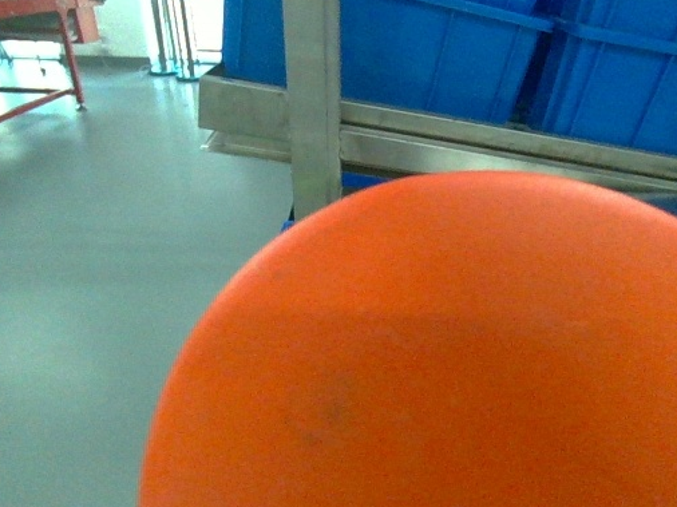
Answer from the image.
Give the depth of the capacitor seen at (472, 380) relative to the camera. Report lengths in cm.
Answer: 6.1
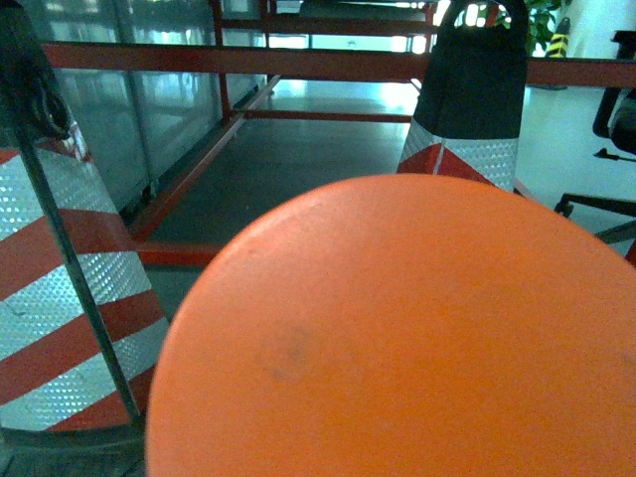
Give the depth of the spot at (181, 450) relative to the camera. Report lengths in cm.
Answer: 6.1
